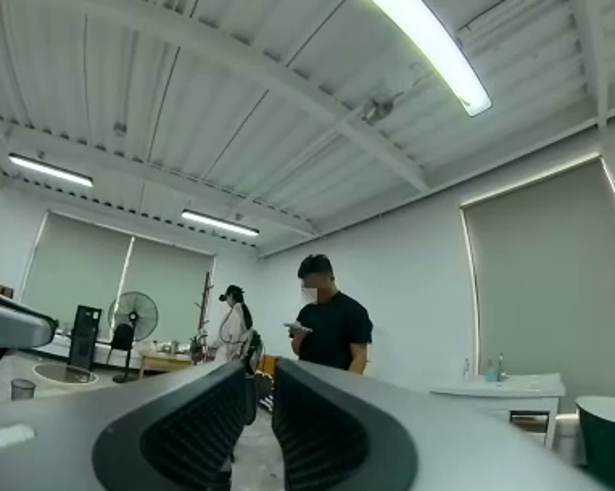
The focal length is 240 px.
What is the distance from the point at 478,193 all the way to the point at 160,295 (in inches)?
190.01

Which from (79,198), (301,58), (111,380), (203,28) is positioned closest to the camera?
(203,28)

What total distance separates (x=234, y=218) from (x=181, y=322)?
7.133ft

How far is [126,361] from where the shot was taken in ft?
9.45

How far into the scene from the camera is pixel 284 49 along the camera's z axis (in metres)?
1.31

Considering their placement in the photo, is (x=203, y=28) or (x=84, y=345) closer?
(x=203, y=28)

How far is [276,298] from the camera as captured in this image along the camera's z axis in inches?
171.17

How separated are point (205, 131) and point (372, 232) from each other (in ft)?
7.53

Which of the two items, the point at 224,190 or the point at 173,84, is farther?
the point at 224,190

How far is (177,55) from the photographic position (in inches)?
49.24

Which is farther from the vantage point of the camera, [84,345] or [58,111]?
[84,345]

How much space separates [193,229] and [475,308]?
4.40 meters

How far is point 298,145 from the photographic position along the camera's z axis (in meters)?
2.21

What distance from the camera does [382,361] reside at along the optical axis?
8.508 ft

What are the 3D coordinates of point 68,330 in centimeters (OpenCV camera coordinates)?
(-383.4, 146.8, 272.9)

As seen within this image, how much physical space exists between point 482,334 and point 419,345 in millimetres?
616

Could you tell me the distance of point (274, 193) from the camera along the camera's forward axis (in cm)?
303.1

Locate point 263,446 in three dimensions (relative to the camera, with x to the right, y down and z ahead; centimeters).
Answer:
(-33.1, 185.6, 186.2)

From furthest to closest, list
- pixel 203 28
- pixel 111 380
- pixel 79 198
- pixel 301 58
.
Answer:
1. pixel 79 198
2. pixel 111 380
3. pixel 301 58
4. pixel 203 28

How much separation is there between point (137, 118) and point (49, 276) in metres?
3.36

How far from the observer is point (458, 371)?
6.610 feet

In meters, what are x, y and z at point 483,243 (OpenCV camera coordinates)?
(1.703, -0.009, 2.185)

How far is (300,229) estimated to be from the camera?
3574mm
